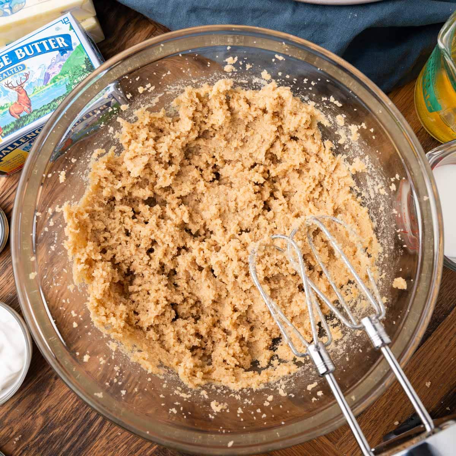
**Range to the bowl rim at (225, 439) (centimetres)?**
Around 39.1cm.

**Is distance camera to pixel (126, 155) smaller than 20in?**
Yes

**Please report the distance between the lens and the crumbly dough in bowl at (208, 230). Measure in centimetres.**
Close to 42.7cm.

